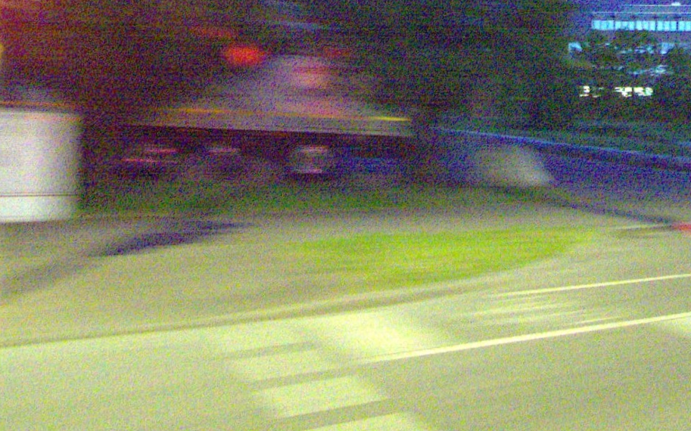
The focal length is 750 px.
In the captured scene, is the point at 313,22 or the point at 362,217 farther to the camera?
the point at 313,22

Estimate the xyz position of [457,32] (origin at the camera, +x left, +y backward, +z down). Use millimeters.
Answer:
(-2243, -14618, -3516)

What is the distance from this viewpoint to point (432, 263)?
8274mm

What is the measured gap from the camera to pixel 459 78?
12.6m

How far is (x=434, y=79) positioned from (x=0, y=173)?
6527mm

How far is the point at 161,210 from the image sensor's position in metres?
12.0

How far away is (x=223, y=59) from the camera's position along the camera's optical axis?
11604mm

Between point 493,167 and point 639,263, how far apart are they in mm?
6259

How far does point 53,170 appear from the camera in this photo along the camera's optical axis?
1065cm

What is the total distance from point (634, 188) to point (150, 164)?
10.7 metres

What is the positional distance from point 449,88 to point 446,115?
1235 mm

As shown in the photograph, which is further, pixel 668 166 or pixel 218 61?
pixel 668 166

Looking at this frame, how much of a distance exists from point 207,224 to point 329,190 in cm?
420

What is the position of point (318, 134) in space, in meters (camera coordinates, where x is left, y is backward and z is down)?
(0.56, -16.43, -1.70)

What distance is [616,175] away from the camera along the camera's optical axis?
19627mm

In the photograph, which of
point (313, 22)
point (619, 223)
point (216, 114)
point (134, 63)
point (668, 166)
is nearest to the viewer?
point (619, 223)

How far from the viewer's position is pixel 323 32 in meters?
14.9

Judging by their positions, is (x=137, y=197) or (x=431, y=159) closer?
(x=137, y=197)

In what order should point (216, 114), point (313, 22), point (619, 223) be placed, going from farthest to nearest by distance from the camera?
point (216, 114), point (313, 22), point (619, 223)

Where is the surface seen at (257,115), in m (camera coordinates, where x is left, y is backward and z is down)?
(1.83, -16.28, -2.06)

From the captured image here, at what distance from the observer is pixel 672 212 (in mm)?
12806

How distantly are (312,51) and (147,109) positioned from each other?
3079mm

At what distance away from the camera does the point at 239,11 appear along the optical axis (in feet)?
37.8
